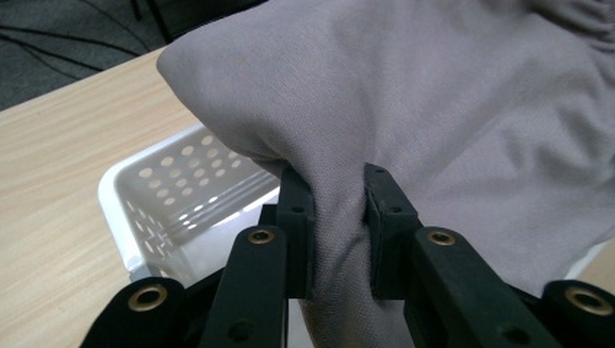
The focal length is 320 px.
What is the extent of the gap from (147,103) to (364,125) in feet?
0.93

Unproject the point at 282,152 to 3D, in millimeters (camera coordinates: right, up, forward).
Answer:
(-7, 6, 94)

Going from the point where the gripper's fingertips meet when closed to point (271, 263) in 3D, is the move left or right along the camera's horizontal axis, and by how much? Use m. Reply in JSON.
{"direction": "left", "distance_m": 0.017}

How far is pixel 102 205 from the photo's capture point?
179 millimetres

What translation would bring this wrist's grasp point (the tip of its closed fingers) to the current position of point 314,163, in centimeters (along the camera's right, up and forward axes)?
(-0.8, 1.0, -2.3)

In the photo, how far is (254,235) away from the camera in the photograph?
0.07 meters

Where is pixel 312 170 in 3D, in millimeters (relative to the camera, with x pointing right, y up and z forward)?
(2, 1, 90)

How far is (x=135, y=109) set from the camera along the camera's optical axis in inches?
12.18

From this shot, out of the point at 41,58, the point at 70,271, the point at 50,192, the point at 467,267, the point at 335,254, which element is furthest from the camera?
the point at 41,58

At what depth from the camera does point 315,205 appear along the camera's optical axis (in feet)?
0.29

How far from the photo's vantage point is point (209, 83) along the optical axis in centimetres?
9.7

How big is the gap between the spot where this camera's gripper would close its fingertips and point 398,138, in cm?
3.0

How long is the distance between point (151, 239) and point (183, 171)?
0.05m

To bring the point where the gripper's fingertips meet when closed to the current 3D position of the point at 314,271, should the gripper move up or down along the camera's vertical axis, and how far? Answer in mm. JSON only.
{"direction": "down", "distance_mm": 20}

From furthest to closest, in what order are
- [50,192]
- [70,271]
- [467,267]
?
[50,192], [70,271], [467,267]

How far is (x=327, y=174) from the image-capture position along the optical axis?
3.55 inches

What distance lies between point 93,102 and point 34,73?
1.12 m

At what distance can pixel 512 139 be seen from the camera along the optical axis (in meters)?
0.13

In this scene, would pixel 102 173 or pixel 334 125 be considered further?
pixel 102 173

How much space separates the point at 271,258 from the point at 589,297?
5.9cm

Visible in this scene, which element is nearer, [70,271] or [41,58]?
[70,271]

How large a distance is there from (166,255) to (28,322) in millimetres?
119

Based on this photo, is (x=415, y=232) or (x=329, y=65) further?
(x=329, y=65)

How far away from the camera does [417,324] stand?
0.07 m

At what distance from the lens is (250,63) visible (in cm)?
9.6

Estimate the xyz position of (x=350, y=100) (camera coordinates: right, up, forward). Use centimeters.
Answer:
(1.4, 2.2, 9.7)

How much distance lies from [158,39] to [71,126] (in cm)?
107.2
